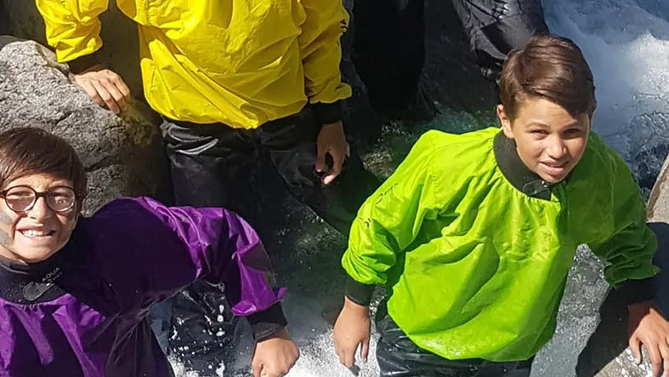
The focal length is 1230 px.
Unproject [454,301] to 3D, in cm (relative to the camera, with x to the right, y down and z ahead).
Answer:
(27, 25, 272)

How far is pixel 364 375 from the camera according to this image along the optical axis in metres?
3.78

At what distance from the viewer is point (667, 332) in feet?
9.99

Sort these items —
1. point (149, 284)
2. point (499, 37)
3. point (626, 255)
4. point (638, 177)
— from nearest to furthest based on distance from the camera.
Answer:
point (149, 284) < point (626, 255) < point (499, 37) < point (638, 177)

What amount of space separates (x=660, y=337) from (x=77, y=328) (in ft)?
4.82

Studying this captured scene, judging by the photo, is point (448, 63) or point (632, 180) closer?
point (632, 180)

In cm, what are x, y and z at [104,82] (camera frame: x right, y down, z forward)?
(-63, -29, 338)

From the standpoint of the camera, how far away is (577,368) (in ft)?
10.8

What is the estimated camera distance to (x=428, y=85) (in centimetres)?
433

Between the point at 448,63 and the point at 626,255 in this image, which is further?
the point at 448,63

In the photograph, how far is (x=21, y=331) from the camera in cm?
229

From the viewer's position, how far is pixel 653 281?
2.99 metres

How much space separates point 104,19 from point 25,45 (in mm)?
261

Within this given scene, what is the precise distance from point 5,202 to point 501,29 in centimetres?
177

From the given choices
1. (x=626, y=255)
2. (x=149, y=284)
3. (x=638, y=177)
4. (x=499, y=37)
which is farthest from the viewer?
(x=638, y=177)

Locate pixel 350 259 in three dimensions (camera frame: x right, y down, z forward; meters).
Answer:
(0.04, 0.15, 2.71)

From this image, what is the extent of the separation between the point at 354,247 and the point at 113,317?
0.58 meters

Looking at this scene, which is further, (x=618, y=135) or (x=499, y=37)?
(x=618, y=135)

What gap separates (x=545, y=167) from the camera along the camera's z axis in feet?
8.10

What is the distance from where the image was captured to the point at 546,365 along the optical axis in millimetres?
3657

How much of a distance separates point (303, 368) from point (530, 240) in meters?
1.33

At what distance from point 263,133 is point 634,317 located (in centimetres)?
108

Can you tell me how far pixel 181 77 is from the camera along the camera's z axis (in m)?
3.18
